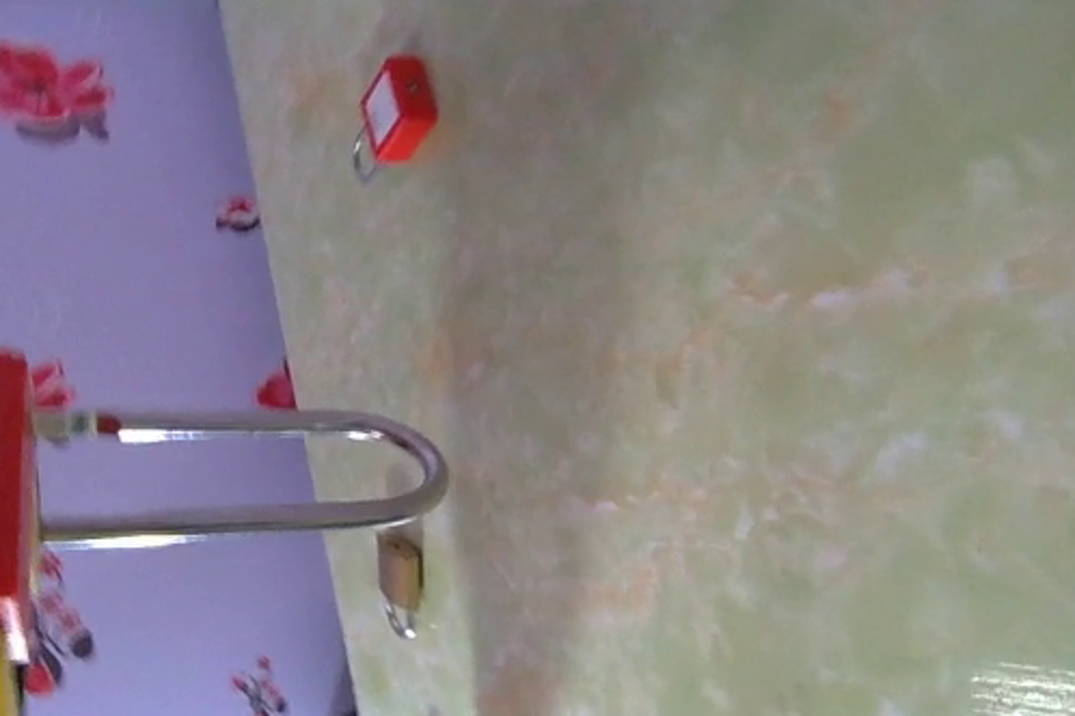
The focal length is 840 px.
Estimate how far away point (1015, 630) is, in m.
0.243
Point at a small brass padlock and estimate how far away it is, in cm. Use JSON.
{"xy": [398, 553], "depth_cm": 56.9}
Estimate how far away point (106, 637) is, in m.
0.720
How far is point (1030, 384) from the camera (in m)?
0.228
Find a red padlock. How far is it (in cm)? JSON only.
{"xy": [398, 100], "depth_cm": 44.7}
